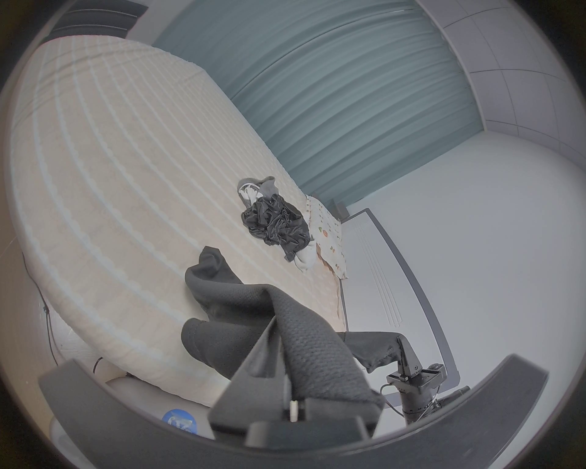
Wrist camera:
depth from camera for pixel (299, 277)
65.6 centimeters
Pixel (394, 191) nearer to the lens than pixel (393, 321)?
No
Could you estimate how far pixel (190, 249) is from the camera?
30.9 centimeters
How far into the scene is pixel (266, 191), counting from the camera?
58.7 centimeters
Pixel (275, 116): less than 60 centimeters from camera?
No
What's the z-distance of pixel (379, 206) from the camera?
140.8 centimeters
